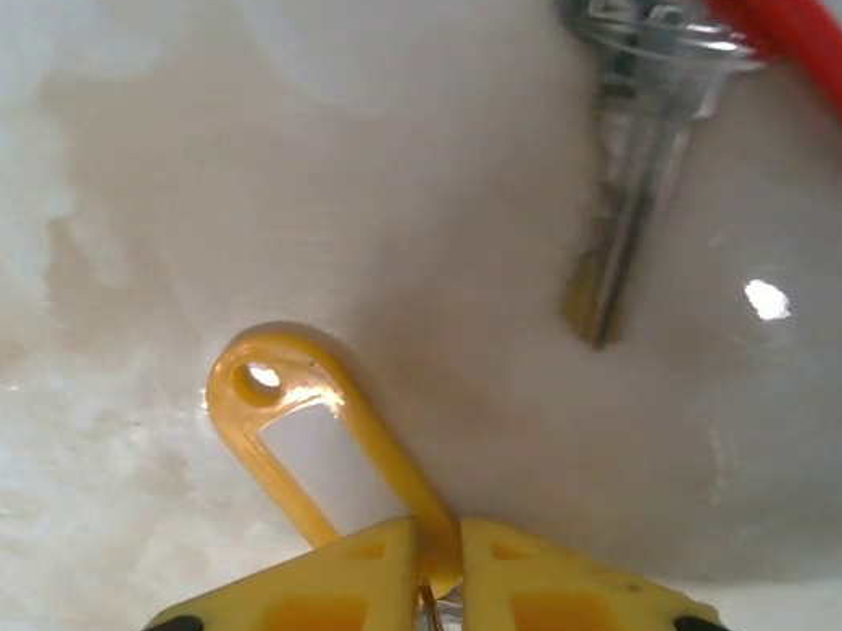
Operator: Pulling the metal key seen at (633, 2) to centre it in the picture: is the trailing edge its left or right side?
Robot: Right
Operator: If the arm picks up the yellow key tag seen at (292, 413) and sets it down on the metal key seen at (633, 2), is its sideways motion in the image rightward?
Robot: Yes
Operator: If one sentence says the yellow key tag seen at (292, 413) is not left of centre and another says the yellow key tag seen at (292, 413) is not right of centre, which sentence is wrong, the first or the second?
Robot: The first
